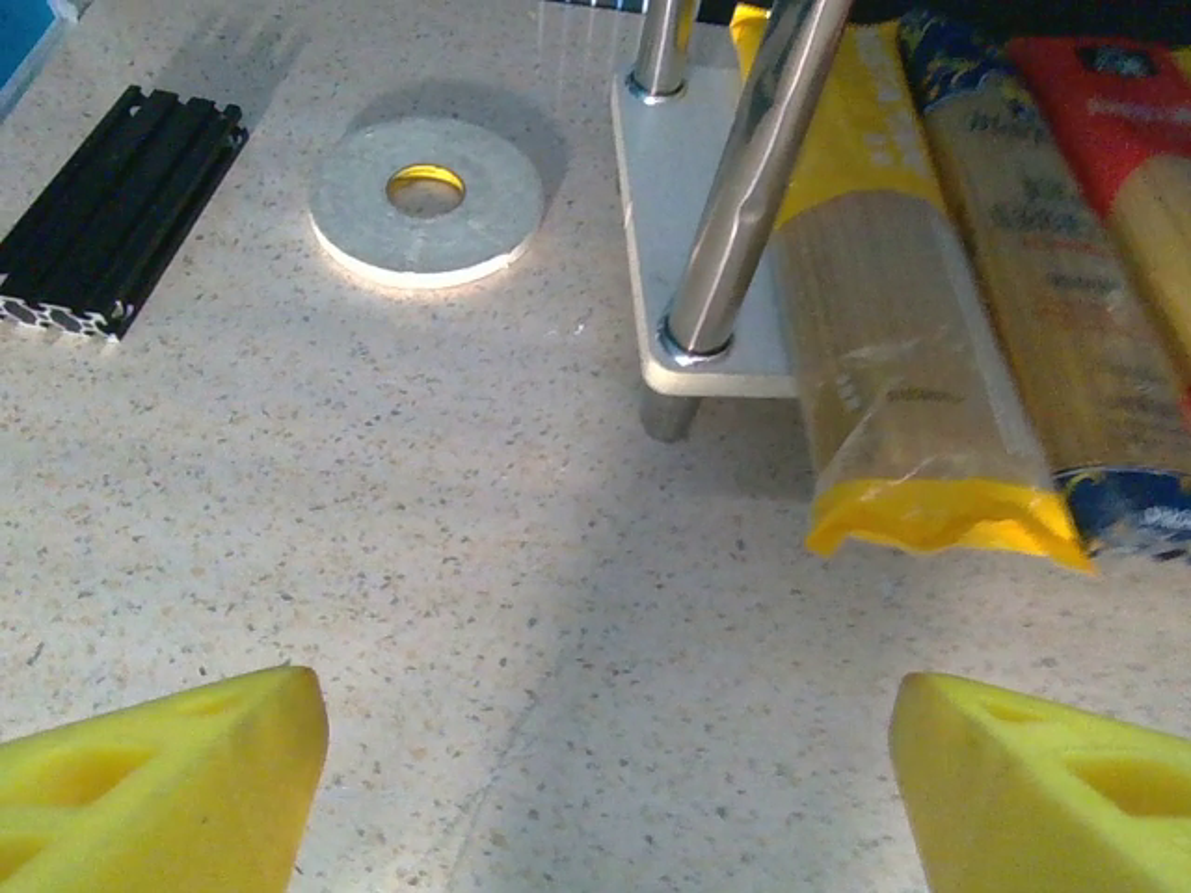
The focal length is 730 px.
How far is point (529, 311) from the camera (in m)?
0.362
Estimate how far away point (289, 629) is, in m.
0.270
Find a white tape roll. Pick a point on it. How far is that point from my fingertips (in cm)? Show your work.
Where the fingertips would meet: at (605, 711), depth: about 9.3 cm
White tape roll: at (391, 246), depth: about 35.9 cm
Forward = object depth - fingertip depth = 35.9 - 9.3 = 26.6 cm
Right of the fingertips: about -10.2 cm
Down from the fingertips: about -13.3 cm
Straight-line distance = sqrt(forward^2 + right^2 + down^2) = sqrt(26.6^2 + (-10.2)^2 + (-13.3)^2) = 31.4 cm
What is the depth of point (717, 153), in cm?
34.2
